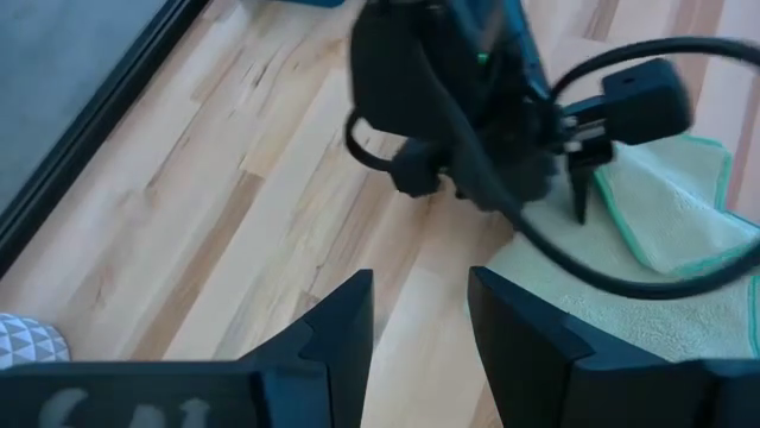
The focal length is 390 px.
Sideways move to line up with the towel near (660, 233), please. 20.0 cm to the right
Compute the distance along the gripper's forward axis from the finger tips to the towel near (660, 233). 17.4 cm
